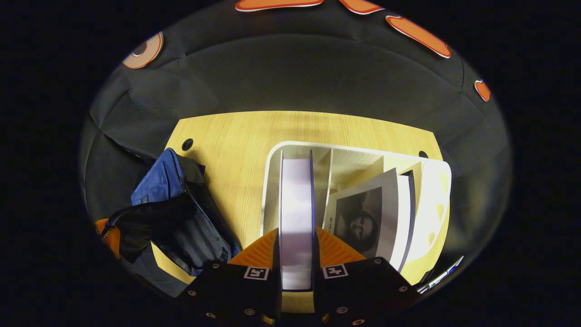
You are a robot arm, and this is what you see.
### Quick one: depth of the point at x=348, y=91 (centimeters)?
29 centimeters or so.

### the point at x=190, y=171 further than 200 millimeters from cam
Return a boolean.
True

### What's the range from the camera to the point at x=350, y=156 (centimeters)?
Somewhere near 19 centimeters.

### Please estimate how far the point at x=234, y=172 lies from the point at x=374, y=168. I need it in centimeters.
Roughly 33 centimeters in a straight line.

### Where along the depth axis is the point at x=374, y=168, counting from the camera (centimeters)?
Around 21 centimeters.

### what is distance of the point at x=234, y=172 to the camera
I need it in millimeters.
It's 364 millimeters away.

